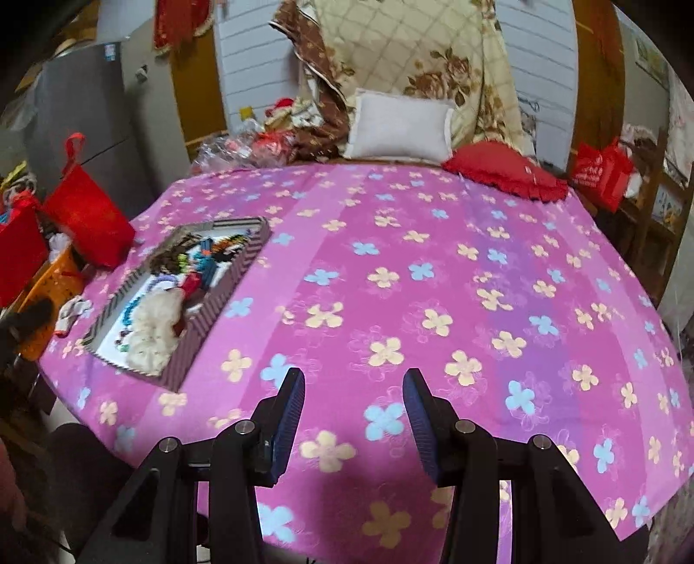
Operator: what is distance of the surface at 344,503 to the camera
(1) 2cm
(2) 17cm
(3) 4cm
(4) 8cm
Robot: 2
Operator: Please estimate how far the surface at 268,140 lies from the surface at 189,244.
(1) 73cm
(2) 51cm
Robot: 1
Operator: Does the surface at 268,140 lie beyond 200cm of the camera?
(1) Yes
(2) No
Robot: 2
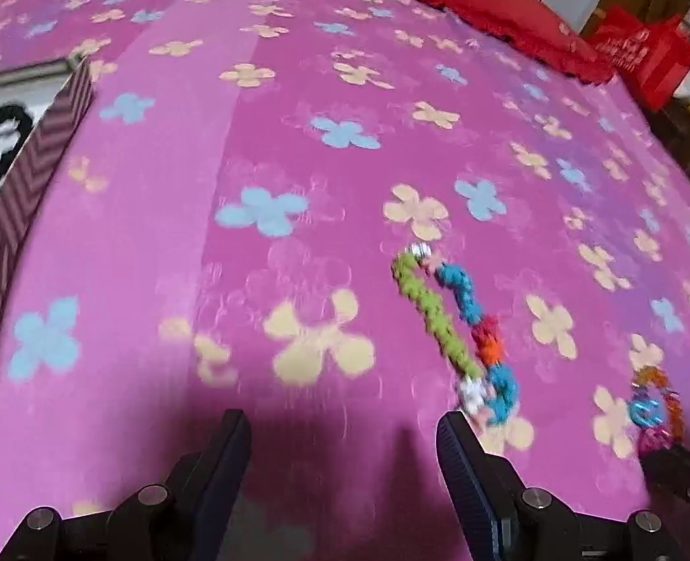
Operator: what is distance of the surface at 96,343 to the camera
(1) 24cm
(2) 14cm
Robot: 2
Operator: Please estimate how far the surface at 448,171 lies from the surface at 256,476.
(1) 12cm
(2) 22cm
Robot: 2
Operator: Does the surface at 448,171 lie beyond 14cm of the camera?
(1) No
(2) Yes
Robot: 2
